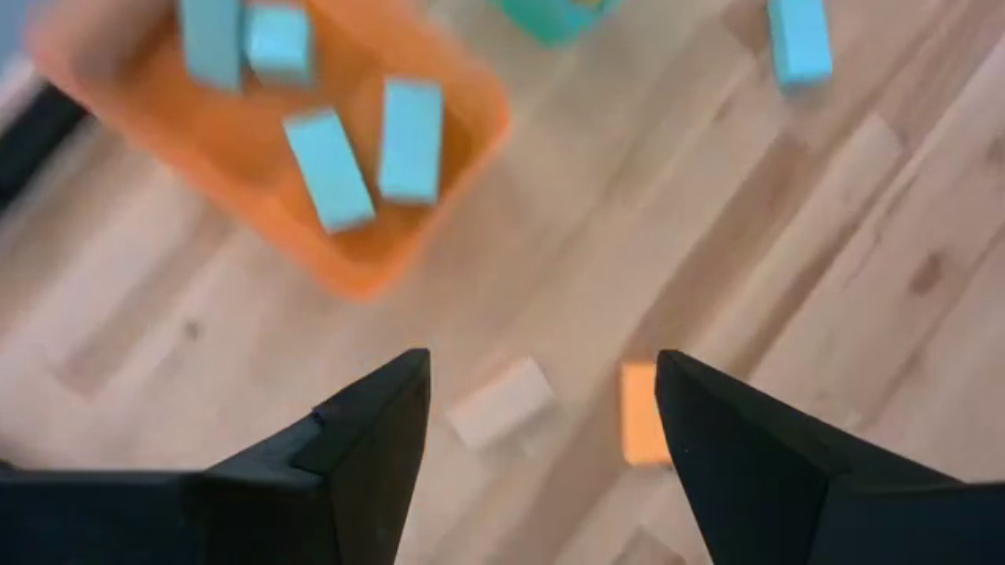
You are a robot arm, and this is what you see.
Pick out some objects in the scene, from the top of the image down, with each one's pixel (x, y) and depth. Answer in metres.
1. light blue block: [211, 30]; 0.257 m
2. light blue block: [278, 38]; 0.258 m
3. light blue block: [801, 49]; 0.321 m
4. orange tray: [124, 65]; 0.267 m
5. light blue block: [412, 137]; 0.270 m
6. light blue block: [324, 154]; 0.277 m
7. beige wooden block: [522, 393]; 0.316 m

